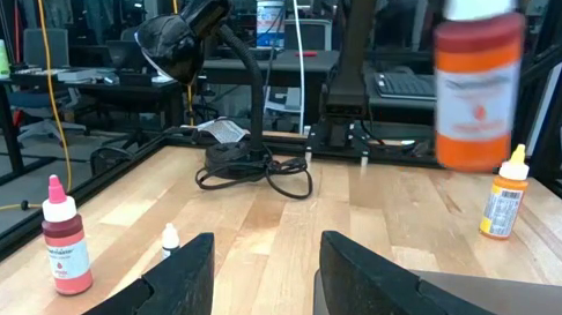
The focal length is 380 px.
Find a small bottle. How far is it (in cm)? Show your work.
Location: (63, 231)
Opposite edges: (52, 175), (76, 293)
Apparent size = sqrt((76 - 52)^2 + (293 - 175)^2) = 120 px
True size ≈ 11.8 cm
Distance = focal length * true size / apparent size = 380 * 11.8 / 120 = 37.4 cm
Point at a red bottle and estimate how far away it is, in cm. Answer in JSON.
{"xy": [479, 42], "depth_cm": 18.0}
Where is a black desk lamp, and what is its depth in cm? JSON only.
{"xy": [170, 35], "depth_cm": 61.0}
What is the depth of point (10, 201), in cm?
244.5
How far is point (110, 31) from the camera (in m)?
3.77
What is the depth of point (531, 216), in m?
0.54
